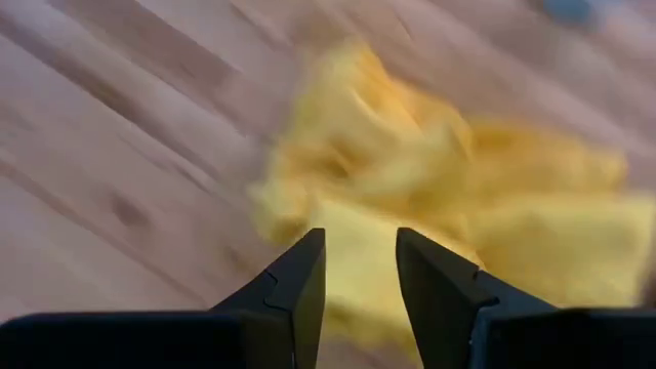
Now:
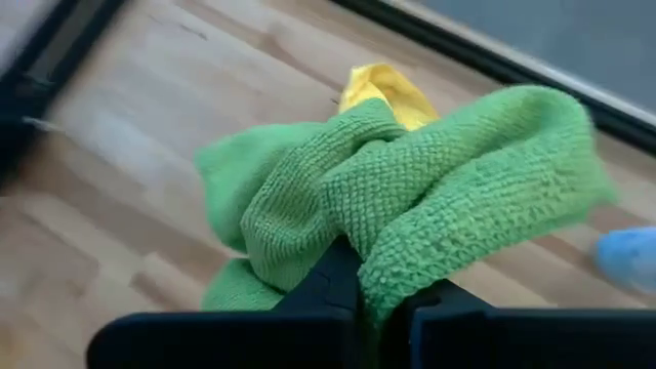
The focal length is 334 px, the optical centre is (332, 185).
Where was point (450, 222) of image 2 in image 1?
moved
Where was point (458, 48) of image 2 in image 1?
out of view
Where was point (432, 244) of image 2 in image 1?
moved
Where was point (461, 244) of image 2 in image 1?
moved
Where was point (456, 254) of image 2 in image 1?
moved
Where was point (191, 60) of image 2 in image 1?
out of view
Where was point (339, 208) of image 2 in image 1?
moved
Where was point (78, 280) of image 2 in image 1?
out of view
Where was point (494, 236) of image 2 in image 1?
moved
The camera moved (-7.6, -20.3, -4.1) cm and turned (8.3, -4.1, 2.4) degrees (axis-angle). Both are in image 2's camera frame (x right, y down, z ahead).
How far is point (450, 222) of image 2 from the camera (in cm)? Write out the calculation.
Match in image 1: it moved, so can't triangulate
Depth ≈ 7.5 cm
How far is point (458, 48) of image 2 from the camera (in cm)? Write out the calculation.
Match in image 1: out of view, so can't triangulate
Depth ≈ 36.7 cm
